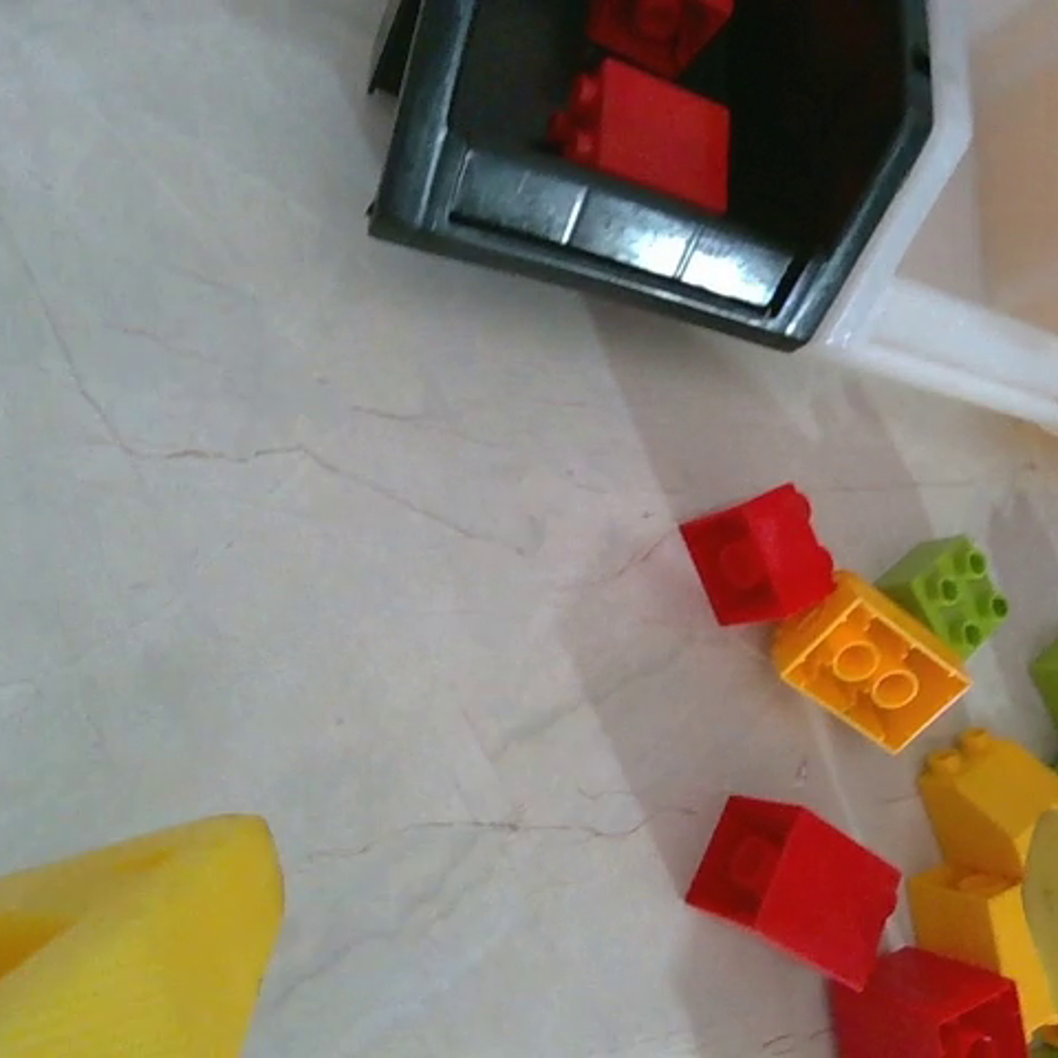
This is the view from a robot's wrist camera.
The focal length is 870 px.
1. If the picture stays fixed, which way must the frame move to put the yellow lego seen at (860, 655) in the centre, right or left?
right
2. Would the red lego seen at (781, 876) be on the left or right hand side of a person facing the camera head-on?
left
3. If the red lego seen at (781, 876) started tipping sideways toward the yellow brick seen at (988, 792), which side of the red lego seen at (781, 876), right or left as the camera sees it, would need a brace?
right
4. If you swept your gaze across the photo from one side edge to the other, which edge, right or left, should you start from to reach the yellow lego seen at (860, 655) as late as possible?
left
